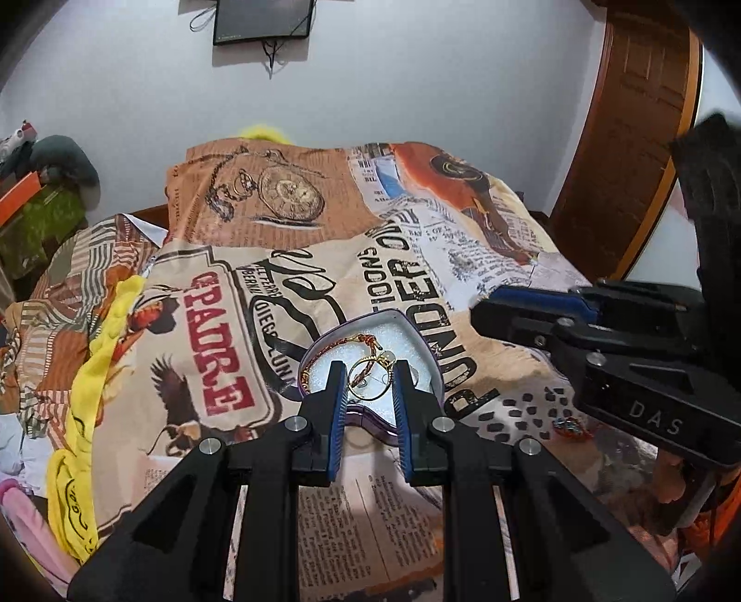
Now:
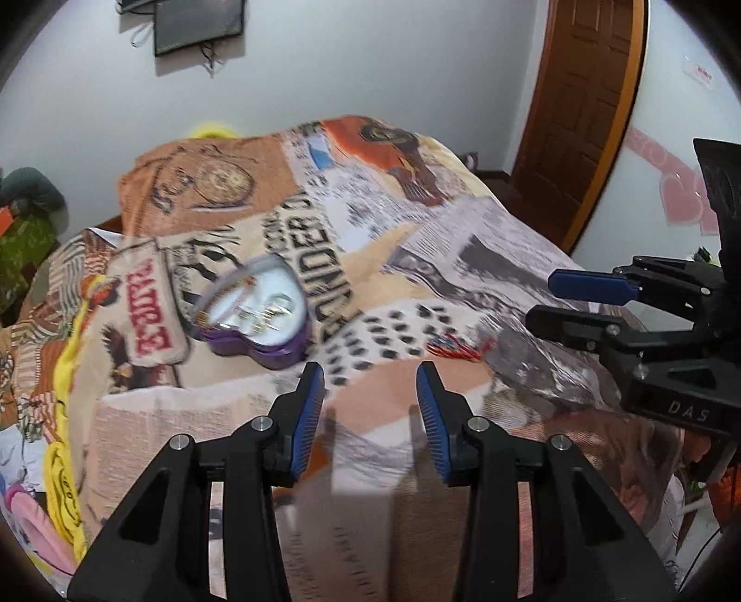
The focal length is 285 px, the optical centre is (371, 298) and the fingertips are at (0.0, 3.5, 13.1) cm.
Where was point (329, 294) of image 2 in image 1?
[445, 360]
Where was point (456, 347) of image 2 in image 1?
[576, 429]
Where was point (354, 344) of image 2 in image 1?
[498, 429]
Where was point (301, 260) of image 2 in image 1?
[410, 315]
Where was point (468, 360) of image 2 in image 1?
[585, 441]
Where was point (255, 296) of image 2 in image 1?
[373, 359]
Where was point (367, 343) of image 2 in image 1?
[510, 429]
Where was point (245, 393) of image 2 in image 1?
[365, 475]
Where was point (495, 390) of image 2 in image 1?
[606, 464]
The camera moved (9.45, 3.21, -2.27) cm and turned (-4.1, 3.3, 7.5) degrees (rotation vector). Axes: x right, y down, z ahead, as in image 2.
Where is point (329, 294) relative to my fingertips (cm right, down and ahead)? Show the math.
Same point in image 1: (445, 360)
Lens distortion: small
With the camera's turn undone = (445, 360) rotated by (4.1, -3.3, -7.5) degrees = (433, 329)
Parallax in x = 433 - 329 = 104 px
Pixels from centre = 433 - 371 = 62 px
Depth = (focal length · move right - pixels from centre · move ahead) / parallax = (285 · 9.45 - 62 · (-2.27)) / 104 = (2693.25 - (-140.74)) / 104 = 2833.99 / 104 = 27.2 cm
Right of the camera = (x - centre x) · depth / focal length = (329 - 371) · 27.2 / 285 = -4.0 cm
Down from the camera = (y - centre y) · depth / focal length = (294 - 298) · 27.2 / 285 = -0.4 cm
Offset = (right, down, depth) - fingertips = (-4.0, -0.4, 27.2) - (0.0, 3.5, 13.1) = (-4.0, -3.9, 14.1) cm
Would closing now pinch that exact spot? no
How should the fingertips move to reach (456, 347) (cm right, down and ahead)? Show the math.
Same point in image 1: (576, 429)
Lens distortion: too large to triangulate
Estimated depth ≈ 19.5 cm
Right of the camera ≈ 6.1 cm
Down from the camera ≈ 3.5 cm
Offset = (right, down, depth) - fingertips = (6.1, 3.5, 19.5) - (0.0, 3.5, 13.1) = (6.1, 0.0, 6.4) cm
Would closing now pinch that exact spot? no
